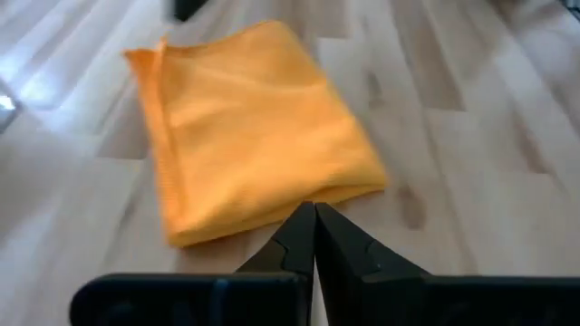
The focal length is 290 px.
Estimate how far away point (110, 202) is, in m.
0.199
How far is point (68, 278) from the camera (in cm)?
17.0
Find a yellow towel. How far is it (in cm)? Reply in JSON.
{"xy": [263, 148], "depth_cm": 21.4}
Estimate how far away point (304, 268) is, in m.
0.060
